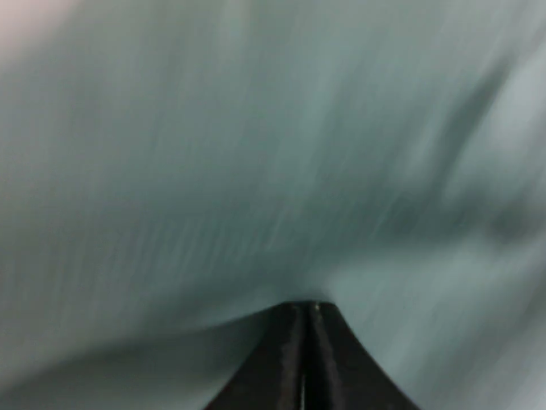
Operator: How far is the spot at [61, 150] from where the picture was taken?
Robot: It's roughly 9.9cm from the lens.
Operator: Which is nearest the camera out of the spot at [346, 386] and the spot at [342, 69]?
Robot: The spot at [346, 386].
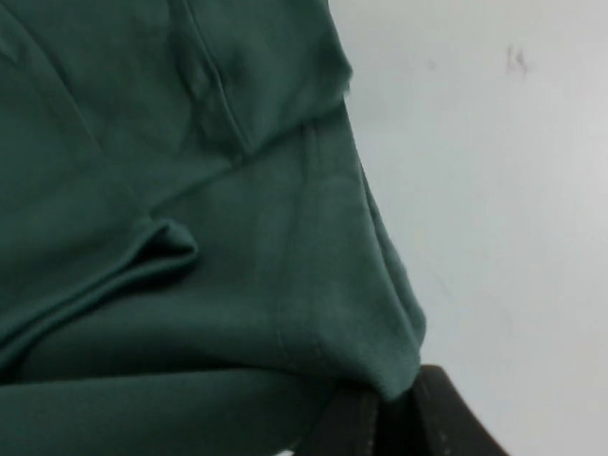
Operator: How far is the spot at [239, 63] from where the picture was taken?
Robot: It's roughly 18.2cm from the lens.
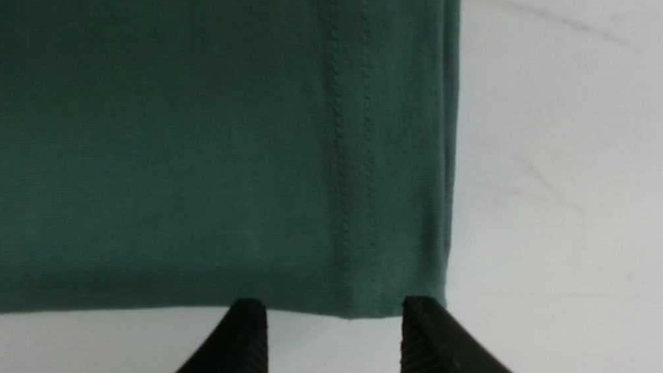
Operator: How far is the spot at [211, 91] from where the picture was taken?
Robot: It's roughly 13.1cm from the lens.
